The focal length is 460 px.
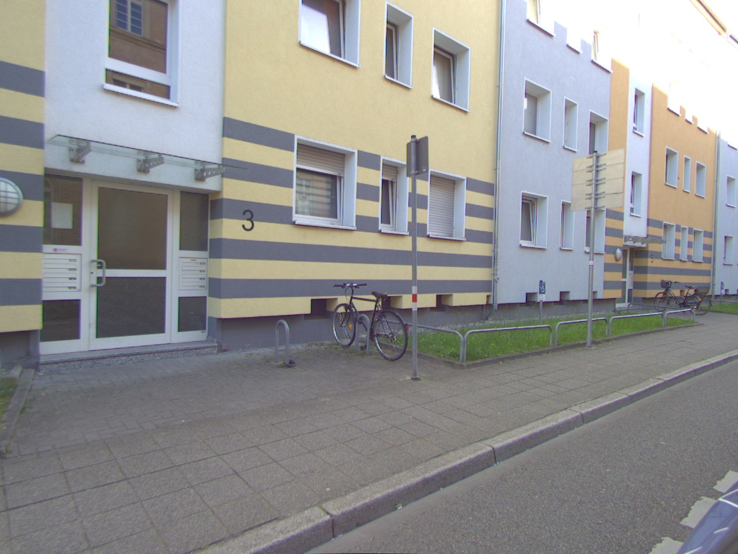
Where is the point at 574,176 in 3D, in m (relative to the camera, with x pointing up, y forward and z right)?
(1.88, 8.94, 4.02)

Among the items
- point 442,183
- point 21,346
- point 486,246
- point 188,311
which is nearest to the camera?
point 21,346

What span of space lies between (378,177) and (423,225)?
4.74 ft

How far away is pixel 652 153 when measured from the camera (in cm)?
1657

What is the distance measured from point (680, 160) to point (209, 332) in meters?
19.2

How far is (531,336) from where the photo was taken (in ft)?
26.9

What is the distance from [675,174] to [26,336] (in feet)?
69.6

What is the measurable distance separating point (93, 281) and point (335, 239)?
364cm

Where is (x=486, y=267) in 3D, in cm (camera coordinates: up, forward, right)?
(23, 1080, 276)

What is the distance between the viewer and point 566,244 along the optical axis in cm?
1352

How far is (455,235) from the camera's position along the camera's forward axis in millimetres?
9896

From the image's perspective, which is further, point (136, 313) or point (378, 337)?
point (378, 337)

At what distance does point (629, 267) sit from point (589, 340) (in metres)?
9.59

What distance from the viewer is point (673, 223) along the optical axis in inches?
720

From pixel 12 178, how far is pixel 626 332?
10.8 meters

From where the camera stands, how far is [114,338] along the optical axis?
6014mm

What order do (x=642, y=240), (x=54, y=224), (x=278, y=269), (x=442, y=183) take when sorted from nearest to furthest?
(x=54, y=224)
(x=278, y=269)
(x=442, y=183)
(x=642, y=240)

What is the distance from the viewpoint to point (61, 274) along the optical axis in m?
5.60

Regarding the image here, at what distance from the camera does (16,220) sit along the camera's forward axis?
16.2ft

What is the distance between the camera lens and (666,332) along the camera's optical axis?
10.6 m

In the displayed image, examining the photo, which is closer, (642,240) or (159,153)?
(159,153)

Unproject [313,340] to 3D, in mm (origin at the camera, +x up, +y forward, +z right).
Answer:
(-1019, 7612, -921)

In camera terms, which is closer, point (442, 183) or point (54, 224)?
point (54, 224)
